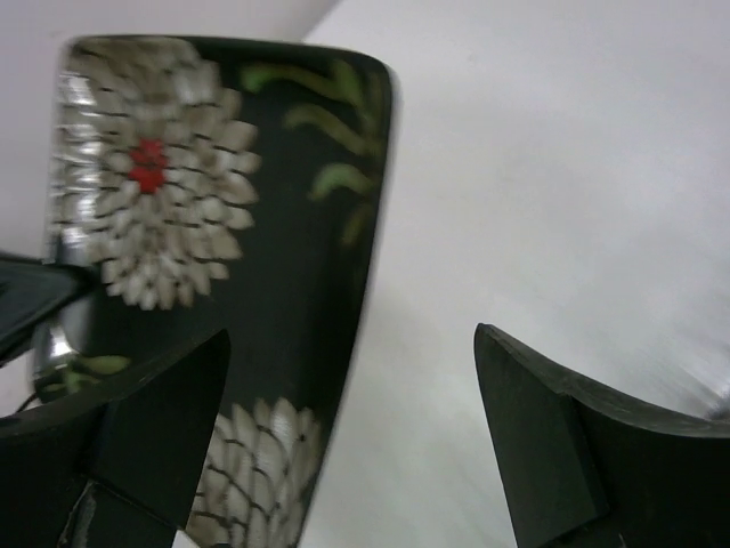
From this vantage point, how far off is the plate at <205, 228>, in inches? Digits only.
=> 7.5
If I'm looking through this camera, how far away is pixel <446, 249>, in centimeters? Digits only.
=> 37.6
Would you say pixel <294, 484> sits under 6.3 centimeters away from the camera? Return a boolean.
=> False
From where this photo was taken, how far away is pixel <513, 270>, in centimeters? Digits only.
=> 34.3
